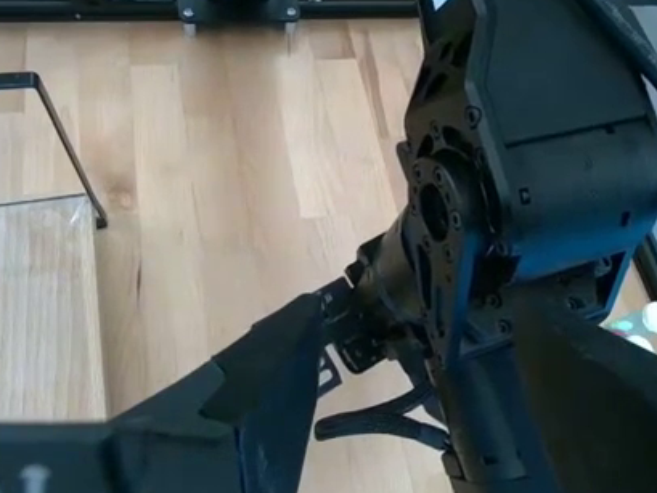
which of pixel (90, 159) and pixel (261, 55) does the camera see from farther away Answer: Pixel (261, 55)
How far back from the lens is pixel (400, 174) (centimetres)? Answer: 52.5 cm
Could you figure out which of pixel (479, 10) and pixel (183, 132) is farther away? Answer: Pixel (183, 132)
Which one's nearer, pixel (187, 232) or pixel (457, 2)? Answer: Pixel (457, 2)
Any idea how far pixel (400, 174) is from pixel (457, 2) (centimetres)? Answer: 37.2 cm
Can you estimate how far pixel (183, 132) is from pixel (479, 10) (centimetres)? Answer: 40.7 cm
Could you work out the distance between pixel (261, 55) and pixel (90, 159) (centimetres)? Answer: 20.7 cm
